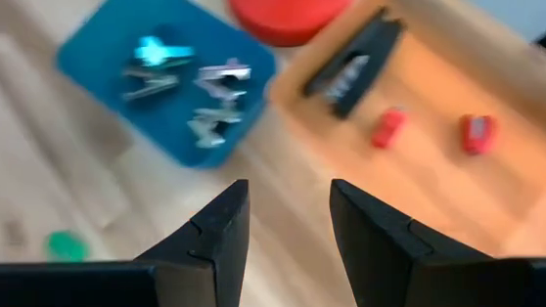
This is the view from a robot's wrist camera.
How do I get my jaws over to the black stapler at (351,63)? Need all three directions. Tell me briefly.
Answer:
Estimate: 7 centimetres right, 2 centimetres up and 22 centimetres forward.
